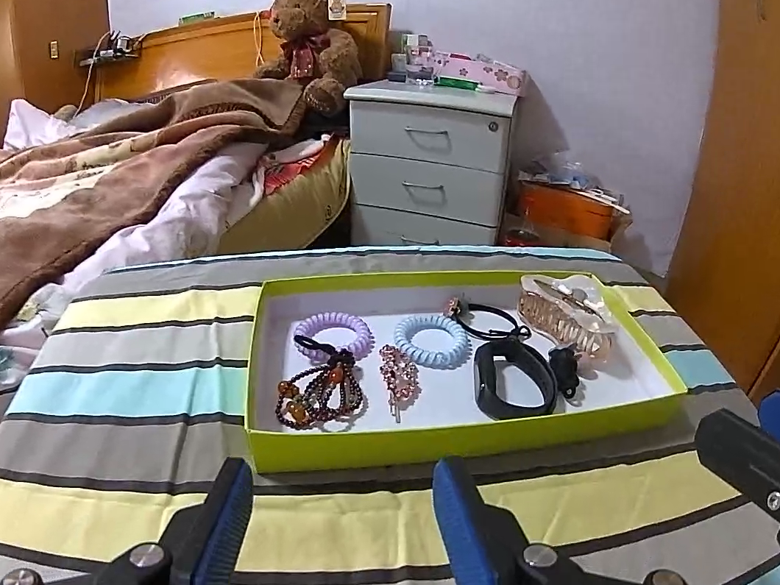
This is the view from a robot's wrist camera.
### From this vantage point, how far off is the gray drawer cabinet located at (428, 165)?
1000 mm

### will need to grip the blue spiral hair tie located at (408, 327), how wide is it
53 mm

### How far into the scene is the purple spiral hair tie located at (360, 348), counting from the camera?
306 mm

